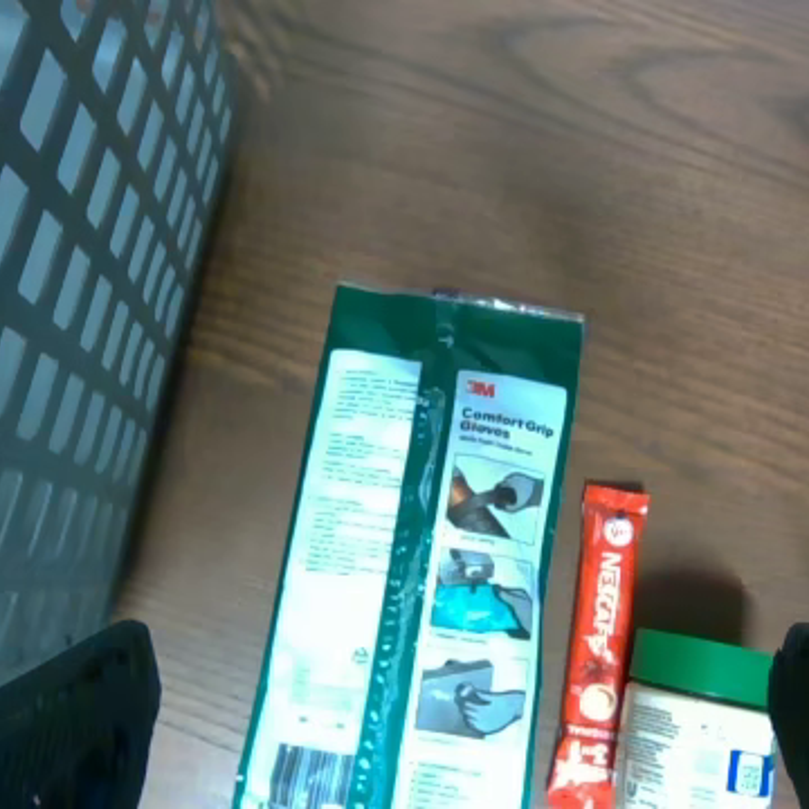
Prompt: Please estimate the fingertips' distance from the long green glove package at pixel (396, 700).
Response: Right now, the long green glove package at pixel (396, 700) is 27.1 cm from the gripper tips.

Prompt: How far ahead along the tool axis is the red packet at pixel (616, 508) from the TCP?
Response: Along the tool axis, the red packet at pixel (616, 508) sits beyond the tool tip by 24.8 cm.

Prompt: lateral delta fingertips to the red packet at pixel (616, 508)
Response: The left/right displacement of the red packet at pixel (616, 508) relative to the tool tip is 8.3 cm to the right.

